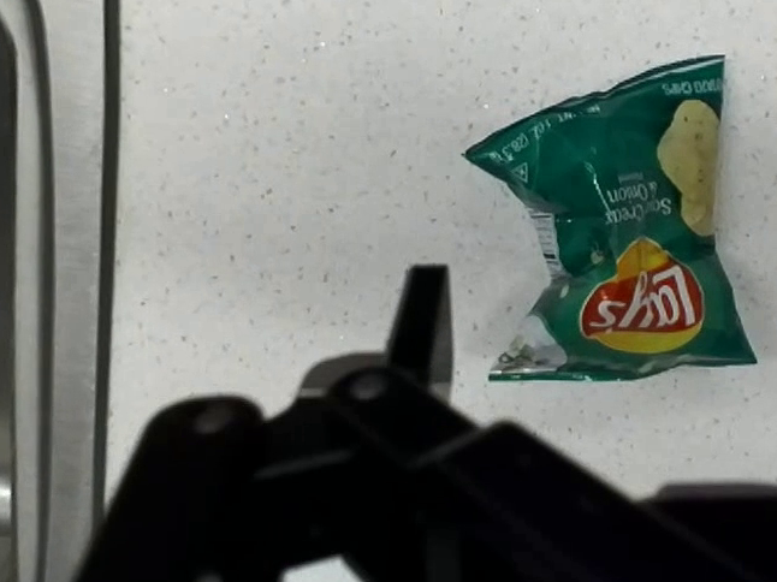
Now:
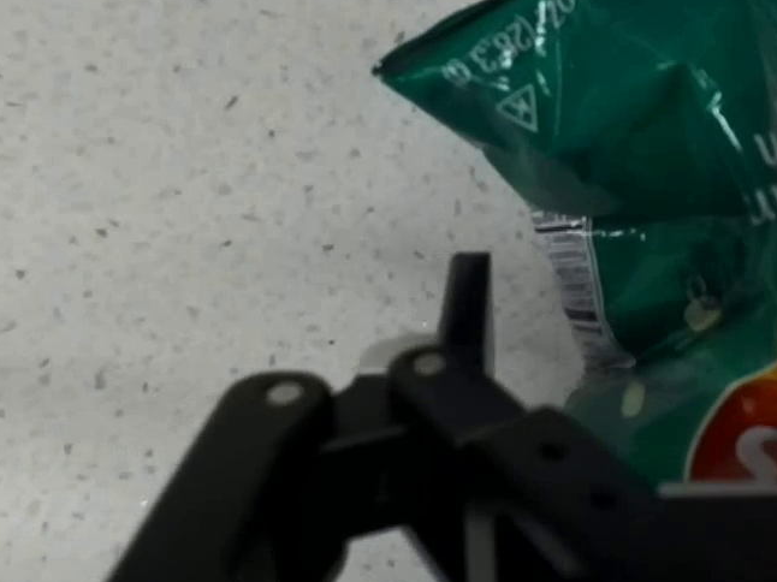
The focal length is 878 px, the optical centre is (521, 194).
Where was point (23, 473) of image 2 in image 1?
[287, 319]
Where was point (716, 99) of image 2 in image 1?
[594, 176]
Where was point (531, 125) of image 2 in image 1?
[524, 179]
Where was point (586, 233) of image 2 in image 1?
[551, 220]
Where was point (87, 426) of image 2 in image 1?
[318, 298]
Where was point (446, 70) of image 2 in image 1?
[491, 155]
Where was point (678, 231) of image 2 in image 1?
[586, 222]
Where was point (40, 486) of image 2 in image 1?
[294, 326]
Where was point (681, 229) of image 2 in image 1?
[586, 221]
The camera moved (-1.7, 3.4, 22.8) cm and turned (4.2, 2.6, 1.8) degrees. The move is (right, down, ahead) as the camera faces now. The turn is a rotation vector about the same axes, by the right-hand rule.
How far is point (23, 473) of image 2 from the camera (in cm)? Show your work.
Same point in image 1: (287, 319)
Lens distortion: small
With the camera's turn undone = (287, 319) rotated by (-4.2, -2.6, -1.8) degrees = (245, 396)
Disparity in x = 245 - 23 = 222 px
Pixels from centre = 245 - 521 = -276 px
Depth = (focal length * move right - pixels from centre * move ahead) / disparity = (878 * (-1.7) - (-276) * 22.8) / 222 = (-1492.6 - (-6292.8)) / 222 = 4800.2 / 222 = 21.6 cm
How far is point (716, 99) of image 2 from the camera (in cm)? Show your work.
Same point in image 1: (594, 176)
Lens distortion: small
With the camera's turn undone = (594, 176) rotated by (-4.2, -2.6, -1.8) degrees = (554, 239)
Disparity in x = 554 - 716 = -162 px
Pixels from centre = 554 - 521 = 33 px
Depth = (focal length * move right - pixels from centre * move ahead) / disparity = (878 * (-1.7) - 33 * 22.8) / (-162) = (-1492.6 - 752.4) / (-162) = -2245 / (-162) = 13.9 cm
